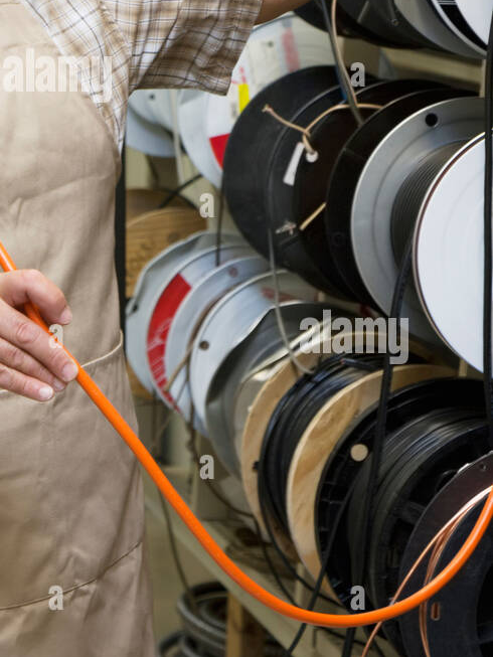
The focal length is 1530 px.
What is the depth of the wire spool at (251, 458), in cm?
227.0
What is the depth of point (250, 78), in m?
2.53
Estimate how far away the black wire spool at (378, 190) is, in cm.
202.5
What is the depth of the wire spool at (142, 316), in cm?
290.0
